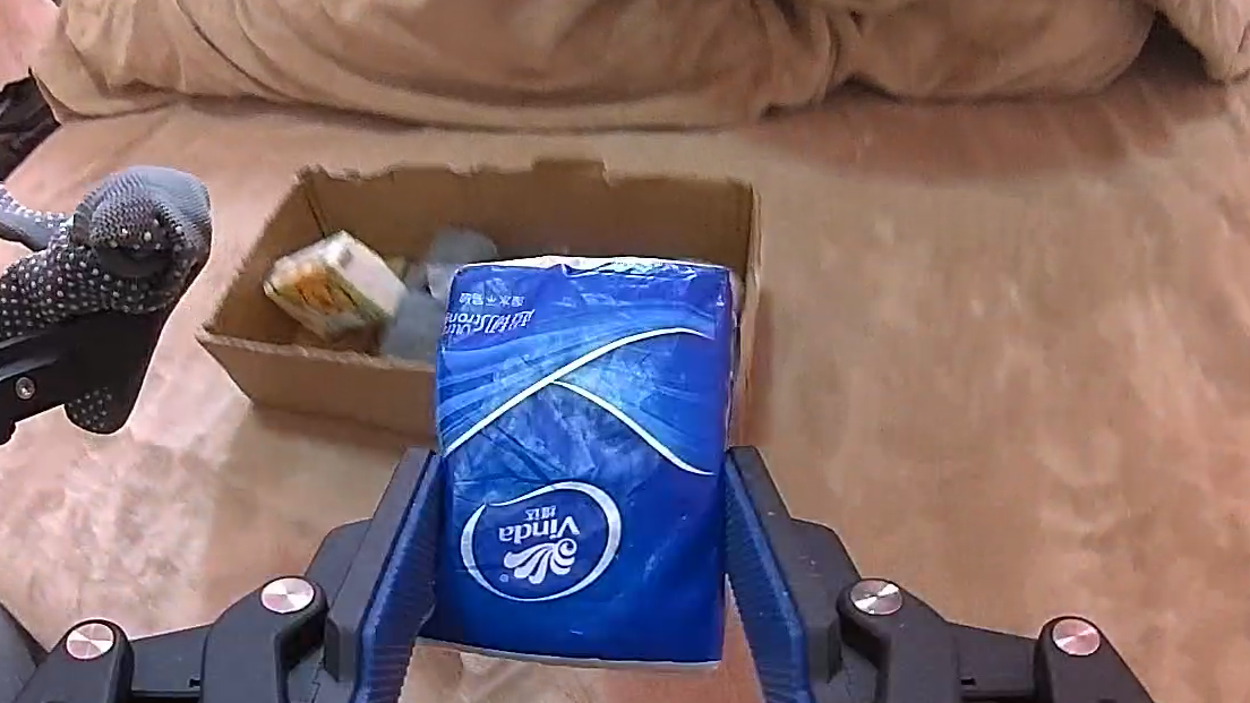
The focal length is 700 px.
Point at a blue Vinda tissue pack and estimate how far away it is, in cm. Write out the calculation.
Pixel: (591, 457)
Edges: (439, 453), (724, 466)
Apparent size = √((724 - 439)² + (466 - 453)²) = 285 px
True size ≈ 4.8 cm
Depth = focal length × true size / apparent size = 700 × 4.8 / 285 = 11.8 cm
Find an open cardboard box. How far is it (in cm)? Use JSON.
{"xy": [319, 378], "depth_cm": 29.7}
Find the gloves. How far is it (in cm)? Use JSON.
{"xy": [116, 265], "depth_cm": 12.6}
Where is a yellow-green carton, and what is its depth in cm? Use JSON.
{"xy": [336, 282], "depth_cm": 32.0}
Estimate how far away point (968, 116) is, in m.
0.444
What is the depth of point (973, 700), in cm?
6.1
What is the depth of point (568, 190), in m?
0.348
